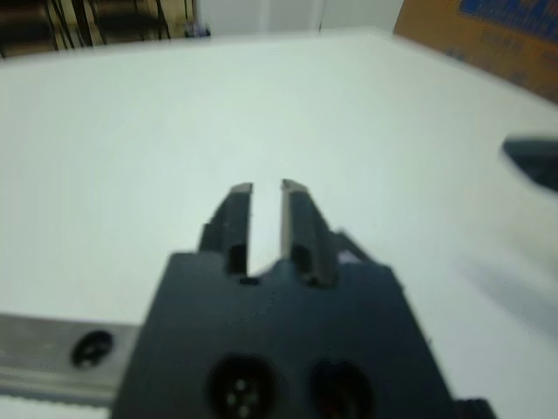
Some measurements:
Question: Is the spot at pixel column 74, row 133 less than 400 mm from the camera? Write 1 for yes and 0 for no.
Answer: 1

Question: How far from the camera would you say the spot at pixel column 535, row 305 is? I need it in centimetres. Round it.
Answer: 18

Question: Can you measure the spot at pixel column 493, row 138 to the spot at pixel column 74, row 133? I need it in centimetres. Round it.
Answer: 53

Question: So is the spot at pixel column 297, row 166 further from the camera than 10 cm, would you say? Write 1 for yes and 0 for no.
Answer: 1

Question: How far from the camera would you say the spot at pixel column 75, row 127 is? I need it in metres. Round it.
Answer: 0.28

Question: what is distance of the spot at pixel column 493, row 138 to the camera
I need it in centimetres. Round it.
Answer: 35

